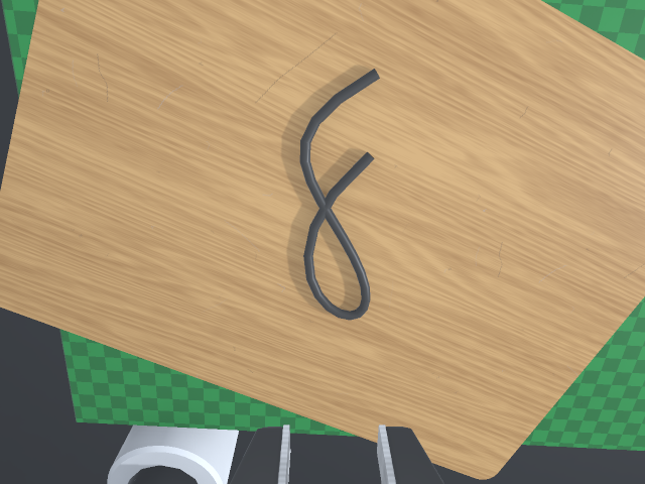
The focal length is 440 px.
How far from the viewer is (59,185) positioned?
0.27m

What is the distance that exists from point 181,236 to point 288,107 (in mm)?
106

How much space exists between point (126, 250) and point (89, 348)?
8.5 centimetres

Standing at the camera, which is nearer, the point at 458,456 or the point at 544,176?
the point at 544,176

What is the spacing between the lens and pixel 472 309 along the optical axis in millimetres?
304

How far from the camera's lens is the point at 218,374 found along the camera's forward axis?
32.3 cm

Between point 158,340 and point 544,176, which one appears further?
point 158,340

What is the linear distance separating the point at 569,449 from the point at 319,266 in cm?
150.6

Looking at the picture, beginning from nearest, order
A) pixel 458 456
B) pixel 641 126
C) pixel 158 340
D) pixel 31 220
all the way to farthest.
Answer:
pixel 641 126, pixel 31 220, pixel 158 340, pixel 458 456

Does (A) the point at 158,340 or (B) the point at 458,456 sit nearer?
(A) the point at 158,340

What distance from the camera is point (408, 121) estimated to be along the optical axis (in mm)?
257

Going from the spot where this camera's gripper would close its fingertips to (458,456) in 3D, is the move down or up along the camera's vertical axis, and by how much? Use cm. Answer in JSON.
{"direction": "down", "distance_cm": 12.4}

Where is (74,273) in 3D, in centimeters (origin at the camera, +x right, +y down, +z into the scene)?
(-16.5, 2.1, 29.3)

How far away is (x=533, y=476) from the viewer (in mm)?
1446

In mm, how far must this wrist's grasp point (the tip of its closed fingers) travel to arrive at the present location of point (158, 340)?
237

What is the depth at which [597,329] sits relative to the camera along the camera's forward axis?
0.31 m

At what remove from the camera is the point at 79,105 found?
25.3 centimetres

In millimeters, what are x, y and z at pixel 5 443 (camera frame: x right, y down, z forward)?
(-996, 632, 1387)

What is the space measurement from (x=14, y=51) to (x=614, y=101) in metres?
0.34

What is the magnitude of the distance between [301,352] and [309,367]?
0.01m

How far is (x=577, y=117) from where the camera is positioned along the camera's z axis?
25.6 centimetres

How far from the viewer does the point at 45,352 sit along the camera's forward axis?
1.26 metres

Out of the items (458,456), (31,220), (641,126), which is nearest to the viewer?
(641,126)

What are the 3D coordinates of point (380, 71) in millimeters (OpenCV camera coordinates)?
(32, -95, 247)

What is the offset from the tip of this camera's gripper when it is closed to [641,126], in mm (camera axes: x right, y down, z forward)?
(184, -115, 151)

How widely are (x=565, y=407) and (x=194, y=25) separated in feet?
1.20

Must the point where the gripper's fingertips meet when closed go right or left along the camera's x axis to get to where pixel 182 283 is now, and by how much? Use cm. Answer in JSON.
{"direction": "left", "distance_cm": 9.6}
